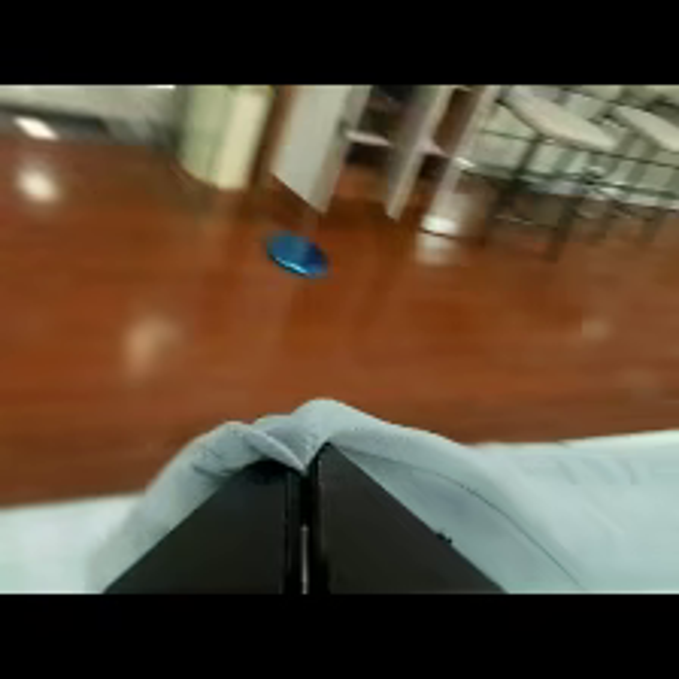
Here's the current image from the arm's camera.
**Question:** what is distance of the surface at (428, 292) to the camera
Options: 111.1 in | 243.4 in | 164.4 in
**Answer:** 111.1 in

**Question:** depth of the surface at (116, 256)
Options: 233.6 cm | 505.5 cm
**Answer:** 233.6 cm

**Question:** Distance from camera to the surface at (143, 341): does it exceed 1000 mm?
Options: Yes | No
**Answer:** Yes

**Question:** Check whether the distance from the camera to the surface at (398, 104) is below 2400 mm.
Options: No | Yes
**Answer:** No

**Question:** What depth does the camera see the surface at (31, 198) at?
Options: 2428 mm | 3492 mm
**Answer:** 2428 mm

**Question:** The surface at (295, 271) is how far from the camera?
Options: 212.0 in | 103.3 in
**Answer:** 103.3 in

